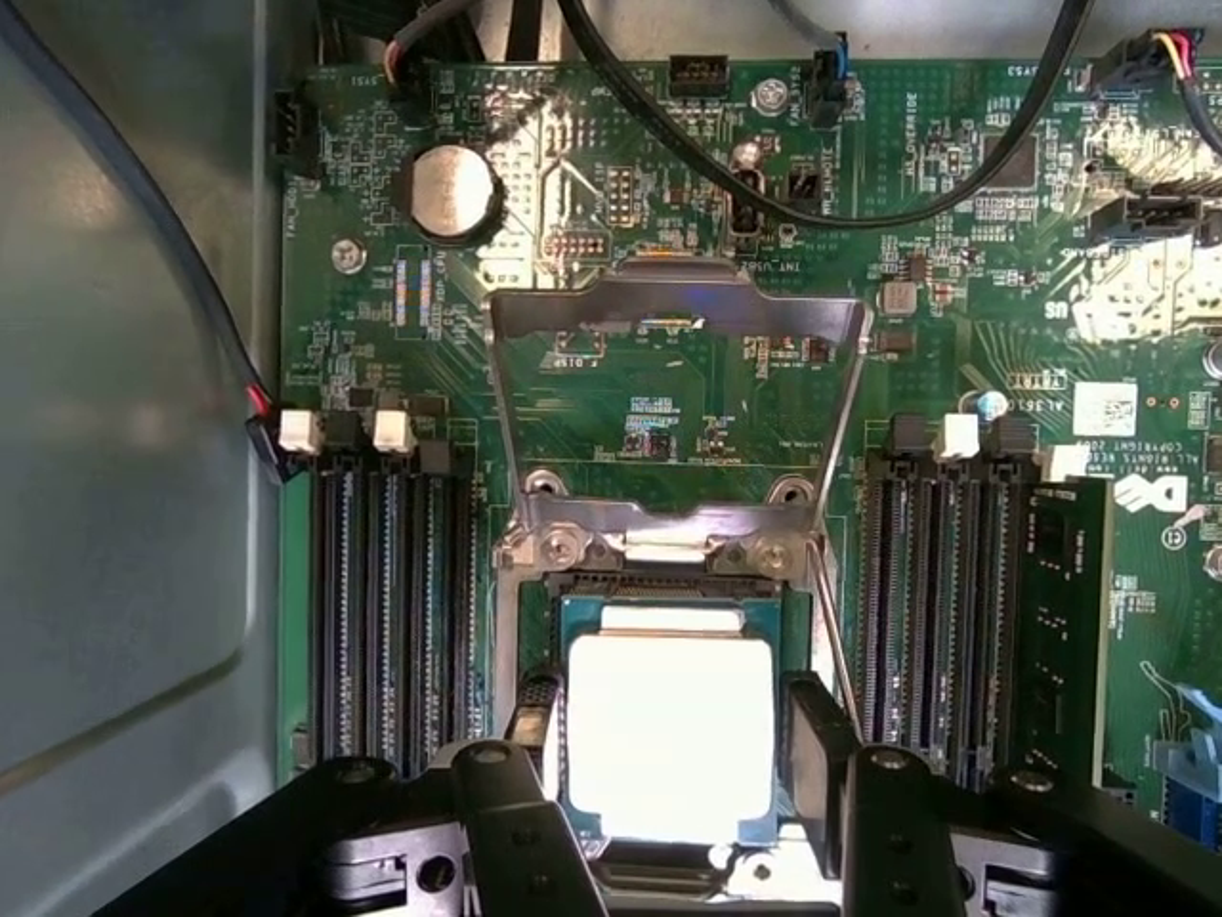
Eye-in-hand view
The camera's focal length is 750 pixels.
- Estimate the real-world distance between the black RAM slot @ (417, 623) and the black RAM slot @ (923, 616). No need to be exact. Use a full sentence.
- Between the black RAM slot @ (417, 623) and the black RAM slot @ (923, 616), the distance is 11 centimetres.
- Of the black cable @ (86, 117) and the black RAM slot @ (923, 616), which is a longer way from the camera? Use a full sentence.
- Of the two, the black cable @ (86, 117) and the black RAM slot @ (923, 616), the farther is the black RAM slot.
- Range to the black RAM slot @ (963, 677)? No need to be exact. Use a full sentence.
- The black RAM slot @ (963, 677) appears at a camera distance of 16 centimetres.
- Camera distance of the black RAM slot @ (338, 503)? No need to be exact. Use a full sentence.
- The distance between the camera and the black RAM slot @ (338, 503) comes out to 17 centimetres.
